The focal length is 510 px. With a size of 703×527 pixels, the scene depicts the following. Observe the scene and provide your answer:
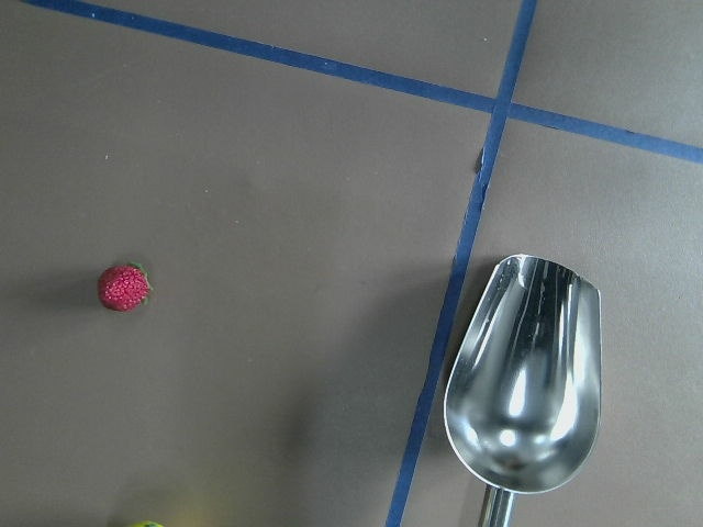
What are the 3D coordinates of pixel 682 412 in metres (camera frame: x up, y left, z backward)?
(-0.107, -0.234, -0.359)

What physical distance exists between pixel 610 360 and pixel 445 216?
155mm

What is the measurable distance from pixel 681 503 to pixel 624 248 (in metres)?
0.190

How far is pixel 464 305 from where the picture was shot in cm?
35.8

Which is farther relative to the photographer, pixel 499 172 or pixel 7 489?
pixel 7 489

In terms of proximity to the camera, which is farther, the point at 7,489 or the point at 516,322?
the point at 7,489

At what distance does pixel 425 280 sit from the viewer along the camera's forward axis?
358 mm

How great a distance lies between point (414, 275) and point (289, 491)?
0.596 ft

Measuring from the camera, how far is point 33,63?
14.00 inches

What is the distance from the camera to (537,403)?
33.5 cm

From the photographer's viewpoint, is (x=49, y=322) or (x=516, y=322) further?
(x=49, y=322)

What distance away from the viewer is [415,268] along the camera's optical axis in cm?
35.7

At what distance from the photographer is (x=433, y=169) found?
13.88 inches

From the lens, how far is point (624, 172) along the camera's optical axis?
350 mm

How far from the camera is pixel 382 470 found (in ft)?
1.203

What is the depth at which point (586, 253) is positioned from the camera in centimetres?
35.4

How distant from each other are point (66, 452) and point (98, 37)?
0.299 m

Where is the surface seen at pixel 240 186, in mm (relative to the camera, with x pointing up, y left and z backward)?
(53, 79, -357)

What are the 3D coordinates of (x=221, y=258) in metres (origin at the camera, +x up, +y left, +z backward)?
(0.002, 0.093, -0.361)

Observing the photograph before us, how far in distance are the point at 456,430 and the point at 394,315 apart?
0.283 ft

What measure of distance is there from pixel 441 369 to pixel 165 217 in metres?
0.223
